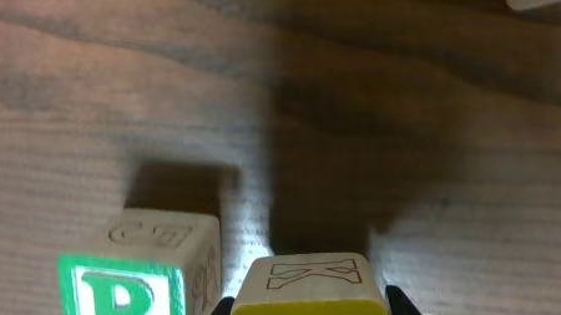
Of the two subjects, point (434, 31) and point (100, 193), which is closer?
point (434, 31)

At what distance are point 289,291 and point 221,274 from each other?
4.3 centimetres

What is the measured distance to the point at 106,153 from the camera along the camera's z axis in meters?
0.117

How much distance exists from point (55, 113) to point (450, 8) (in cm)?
10.8

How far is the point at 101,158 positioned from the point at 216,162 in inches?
1.32

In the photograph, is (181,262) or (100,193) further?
(100,193)

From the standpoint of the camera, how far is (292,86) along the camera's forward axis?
106 millimetres

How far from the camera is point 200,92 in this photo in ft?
0.359

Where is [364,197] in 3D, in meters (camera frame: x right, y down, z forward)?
(0.023, 0.011, 0.109)

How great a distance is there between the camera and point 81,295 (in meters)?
0.093

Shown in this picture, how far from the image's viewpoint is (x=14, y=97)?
0.117 m

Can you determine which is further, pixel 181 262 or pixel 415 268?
pixel 415 268

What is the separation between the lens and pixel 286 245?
4.55 inches

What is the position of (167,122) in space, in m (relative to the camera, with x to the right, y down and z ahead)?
(-0.031, -0.009, 0.113)

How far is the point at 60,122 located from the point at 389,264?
0.333 ft

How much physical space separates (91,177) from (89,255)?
35 millimetres

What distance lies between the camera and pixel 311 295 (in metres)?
0.078

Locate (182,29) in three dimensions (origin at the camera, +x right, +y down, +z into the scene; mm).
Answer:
(-25, -33, 107)

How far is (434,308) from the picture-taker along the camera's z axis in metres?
0.114

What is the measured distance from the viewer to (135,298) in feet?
0.299

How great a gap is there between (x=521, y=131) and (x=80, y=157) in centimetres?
12.0
